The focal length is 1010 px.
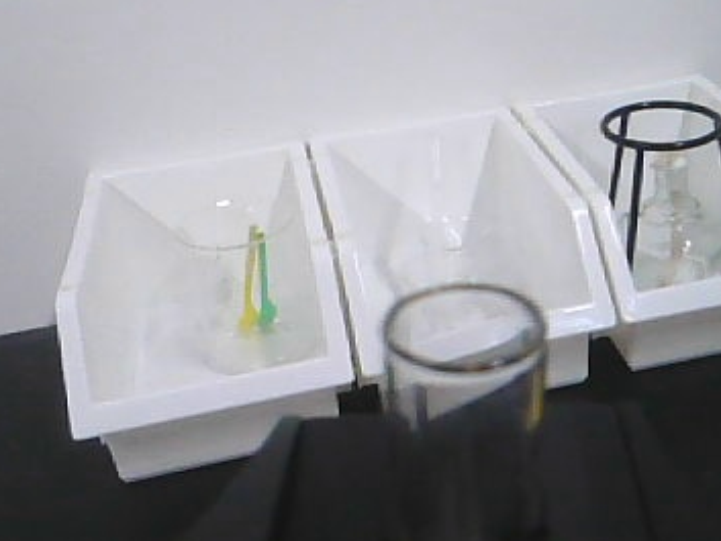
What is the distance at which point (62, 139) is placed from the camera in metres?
0.735

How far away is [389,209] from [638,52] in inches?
9.07

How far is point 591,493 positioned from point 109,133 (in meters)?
0.682

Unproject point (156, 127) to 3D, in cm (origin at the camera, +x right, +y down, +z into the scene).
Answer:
(-14.6, -10.3, 74.1)

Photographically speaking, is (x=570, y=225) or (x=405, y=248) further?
(x=405, y=248)

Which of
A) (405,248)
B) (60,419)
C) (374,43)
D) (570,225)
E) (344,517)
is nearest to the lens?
(344,517)

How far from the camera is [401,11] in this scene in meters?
0.727

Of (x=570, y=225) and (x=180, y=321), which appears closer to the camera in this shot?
(x=570, y=225)

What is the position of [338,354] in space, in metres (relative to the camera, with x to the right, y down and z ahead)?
(-0.012, 0.048, 0.581)

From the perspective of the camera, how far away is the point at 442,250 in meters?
0.787

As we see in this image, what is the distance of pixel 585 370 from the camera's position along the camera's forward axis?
2.086 ft

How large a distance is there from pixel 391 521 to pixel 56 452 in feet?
1.967

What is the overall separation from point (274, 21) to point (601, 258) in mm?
289

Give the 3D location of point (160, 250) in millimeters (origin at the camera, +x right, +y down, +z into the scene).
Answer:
(-146, -15, 759)

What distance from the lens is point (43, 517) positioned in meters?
0.607

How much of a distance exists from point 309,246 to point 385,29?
207 millimetres

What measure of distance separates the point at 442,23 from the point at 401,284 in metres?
0.197

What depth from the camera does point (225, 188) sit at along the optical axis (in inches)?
29.68

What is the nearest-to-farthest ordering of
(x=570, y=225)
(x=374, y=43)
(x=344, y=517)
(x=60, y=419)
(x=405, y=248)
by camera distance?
1. (x=344, y=517)
2. (x=570, y=225)
3. (x=60, y=419)
4. (x=374, y=43)
5. (x=405, y=248)

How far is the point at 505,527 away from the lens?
0.308 ft

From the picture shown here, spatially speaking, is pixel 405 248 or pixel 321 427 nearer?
pixel 321 427

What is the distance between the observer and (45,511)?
2.002 feet

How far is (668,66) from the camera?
77.7cm
